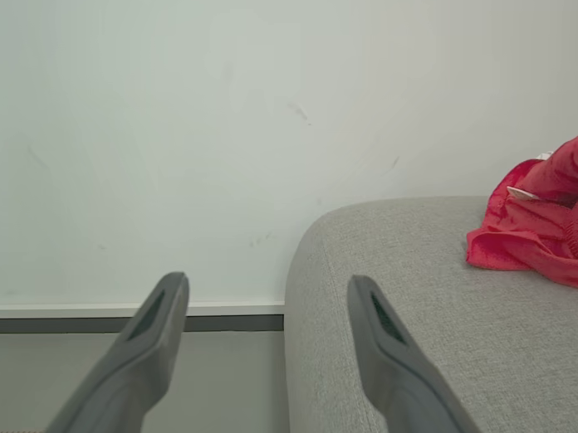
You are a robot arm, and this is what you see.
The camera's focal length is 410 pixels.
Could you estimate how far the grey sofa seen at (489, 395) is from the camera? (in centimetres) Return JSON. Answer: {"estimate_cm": 24.6}
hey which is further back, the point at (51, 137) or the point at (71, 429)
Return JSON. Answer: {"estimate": "point at (51, 137)"}
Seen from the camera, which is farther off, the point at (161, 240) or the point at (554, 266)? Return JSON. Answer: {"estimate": "point at (161, 240)"}
